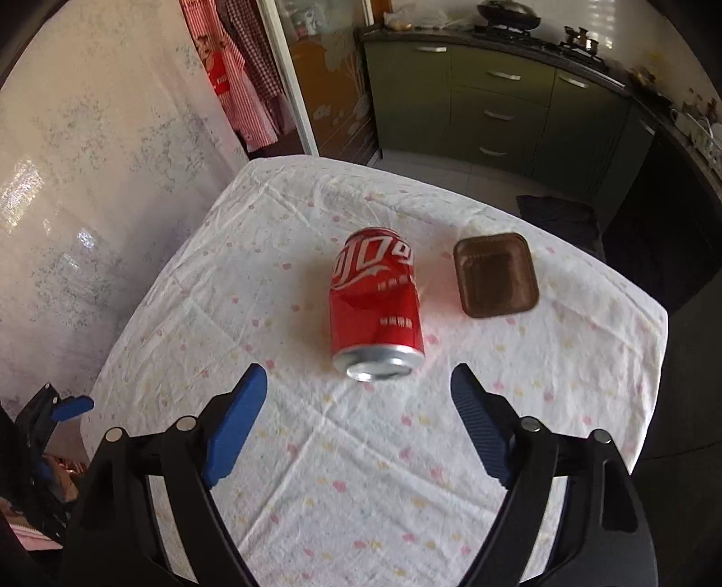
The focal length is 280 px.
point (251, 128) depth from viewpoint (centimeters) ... 82.3
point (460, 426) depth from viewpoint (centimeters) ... 18.0
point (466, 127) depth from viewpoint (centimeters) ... 109.4
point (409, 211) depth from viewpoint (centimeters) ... 27.5
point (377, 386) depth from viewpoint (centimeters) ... 20.6
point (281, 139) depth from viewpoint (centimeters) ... 93.5
